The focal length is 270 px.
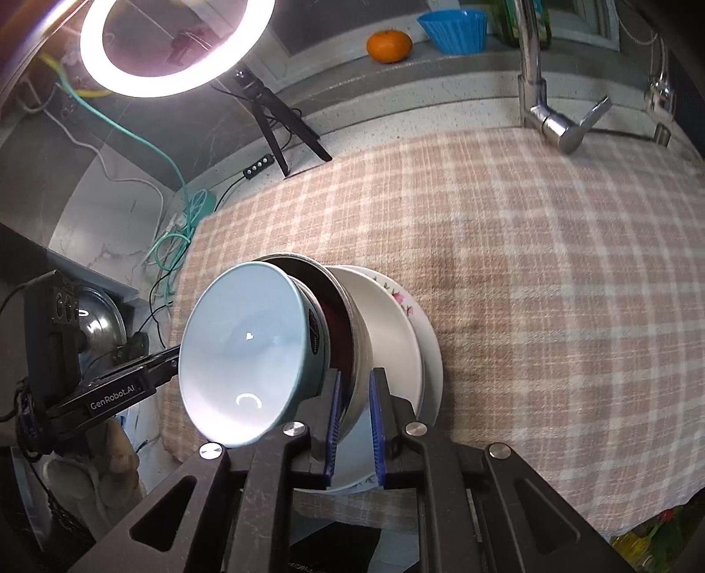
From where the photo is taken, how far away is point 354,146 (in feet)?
1.272

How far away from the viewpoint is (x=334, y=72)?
36.6cm

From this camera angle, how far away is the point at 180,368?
0.157m

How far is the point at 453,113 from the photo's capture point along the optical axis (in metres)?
0.331

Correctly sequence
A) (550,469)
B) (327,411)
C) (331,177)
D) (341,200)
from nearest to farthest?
1. (327,411)
2. (550,469)
3. (341,200)
4. (331,177)

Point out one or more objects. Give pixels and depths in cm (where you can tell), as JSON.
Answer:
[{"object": "light blue bowl", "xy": [247, 348], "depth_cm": 16.2}, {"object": "lit ring light", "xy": [176, 44]}, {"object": "steel bowl", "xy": [360, 348]}]

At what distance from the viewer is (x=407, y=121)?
1.188 ft

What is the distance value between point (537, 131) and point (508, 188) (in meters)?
0.109

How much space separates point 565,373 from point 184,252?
60.9cm

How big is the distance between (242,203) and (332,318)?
36.5 centimetres

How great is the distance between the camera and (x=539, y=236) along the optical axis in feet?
0.660

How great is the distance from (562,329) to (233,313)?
24.9cm

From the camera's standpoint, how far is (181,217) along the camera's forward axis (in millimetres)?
489

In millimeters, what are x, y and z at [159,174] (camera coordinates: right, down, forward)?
(-506, -341, 512)

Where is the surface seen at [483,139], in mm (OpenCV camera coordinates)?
(153, -197, 252)

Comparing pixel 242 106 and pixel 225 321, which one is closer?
pixel 225 321

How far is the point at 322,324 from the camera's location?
0.455 feet

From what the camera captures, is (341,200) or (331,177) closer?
(341,200)
